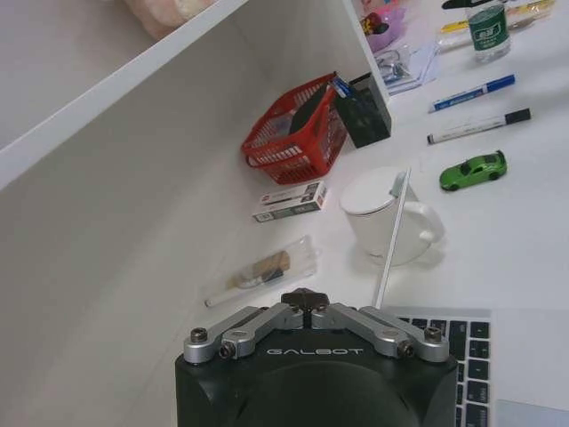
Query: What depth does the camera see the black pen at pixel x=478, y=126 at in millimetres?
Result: approx. 525 millimetres
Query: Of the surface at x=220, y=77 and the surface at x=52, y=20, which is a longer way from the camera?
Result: the surface at x=220, y=77
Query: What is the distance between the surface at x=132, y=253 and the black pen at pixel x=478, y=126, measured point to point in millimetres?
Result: approx. 560 millimetres
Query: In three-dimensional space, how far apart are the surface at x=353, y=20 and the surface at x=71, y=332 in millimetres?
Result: approx. 714 millimetres
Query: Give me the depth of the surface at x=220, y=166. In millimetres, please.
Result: approx. 694 millimetres
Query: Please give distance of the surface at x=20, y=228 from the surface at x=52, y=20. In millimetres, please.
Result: approx. 293 millimetres
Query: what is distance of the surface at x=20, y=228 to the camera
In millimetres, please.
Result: approx. 423 millimetres
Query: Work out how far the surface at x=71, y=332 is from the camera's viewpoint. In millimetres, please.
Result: approx. 453 millimetres
